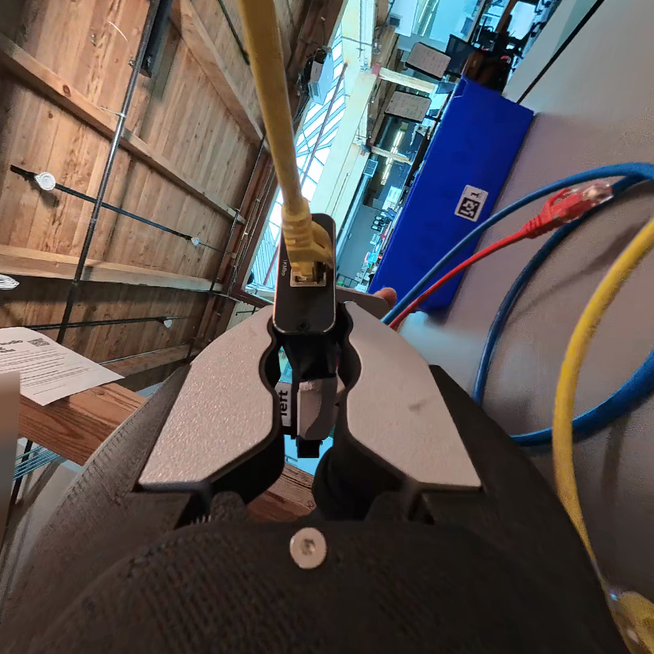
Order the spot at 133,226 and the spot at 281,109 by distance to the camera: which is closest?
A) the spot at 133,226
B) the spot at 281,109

B) the spot at 281,109

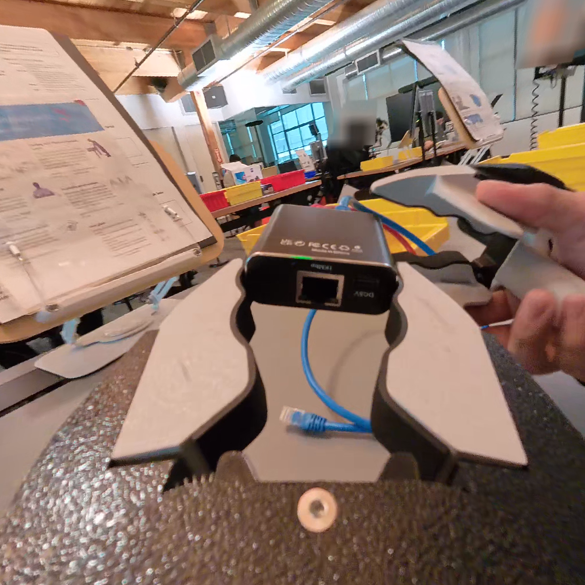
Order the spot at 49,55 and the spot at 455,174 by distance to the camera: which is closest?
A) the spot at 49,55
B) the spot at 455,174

B) the spot at 455,174

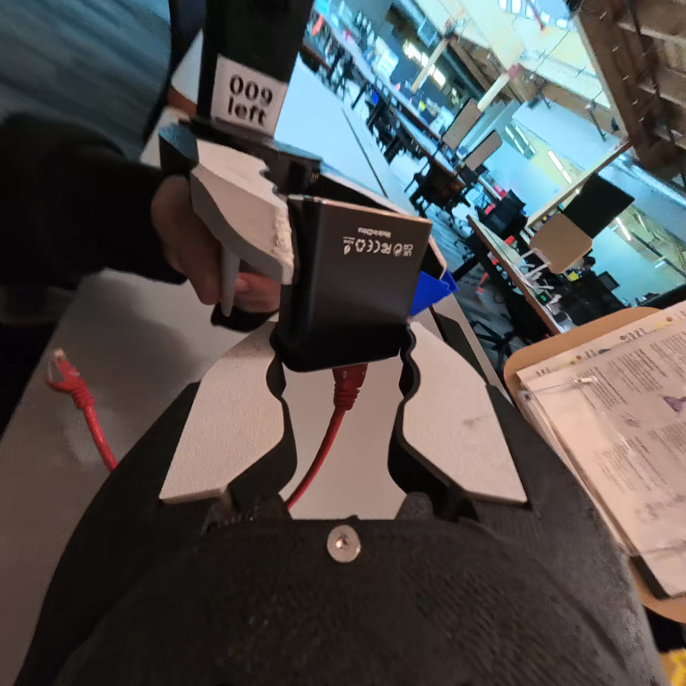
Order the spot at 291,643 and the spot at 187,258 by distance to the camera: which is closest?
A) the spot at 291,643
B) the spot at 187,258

A) the spot at 291,643

